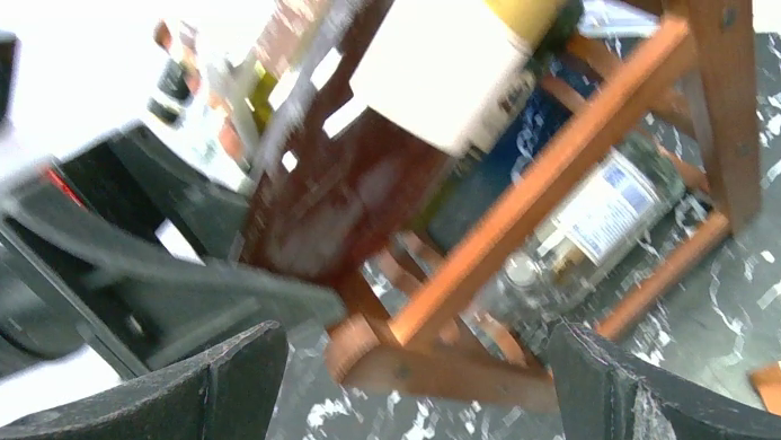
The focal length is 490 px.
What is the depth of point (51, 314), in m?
0.201
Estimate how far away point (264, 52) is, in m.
0.270
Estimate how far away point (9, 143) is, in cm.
52.1
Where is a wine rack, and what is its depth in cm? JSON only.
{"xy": [413, 352], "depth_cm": 22.7}
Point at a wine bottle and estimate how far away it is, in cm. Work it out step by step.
Pixel: (355, 158)
Opposite edges: (305, 64), (453, 165)
Apparent size = sqrt((453 - 305)**2 + (165 - 64)**2) = 179 px
True size ~ 6.8 cm
Depth = focal length * true size / apparent size = 490 * 6.8 / 179 = 18.6 cm
